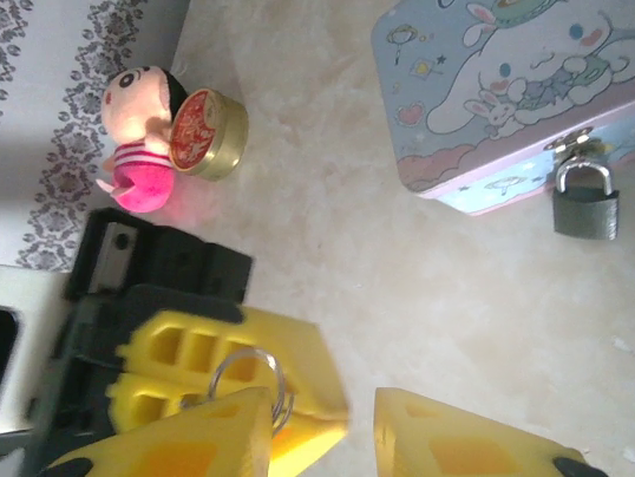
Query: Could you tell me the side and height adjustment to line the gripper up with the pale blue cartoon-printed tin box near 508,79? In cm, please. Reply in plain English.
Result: Roughly 9.7 cm right and 4.2 cm up.
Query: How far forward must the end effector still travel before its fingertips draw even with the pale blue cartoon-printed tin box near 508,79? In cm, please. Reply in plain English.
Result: Approx. 17.8 cm.
